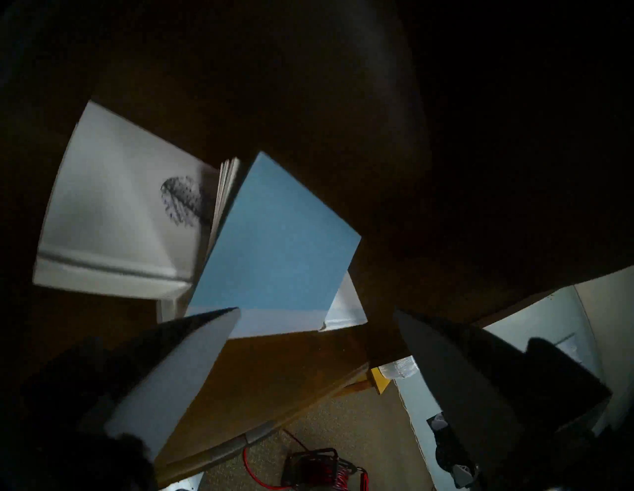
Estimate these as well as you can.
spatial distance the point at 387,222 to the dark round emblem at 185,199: 484 mm
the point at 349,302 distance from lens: 559 mm
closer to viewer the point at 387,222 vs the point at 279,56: The point at 279,56
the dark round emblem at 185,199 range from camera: 214 mm
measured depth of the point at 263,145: 278 mm
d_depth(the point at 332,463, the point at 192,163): 894 mm
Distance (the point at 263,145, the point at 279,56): 102 mm
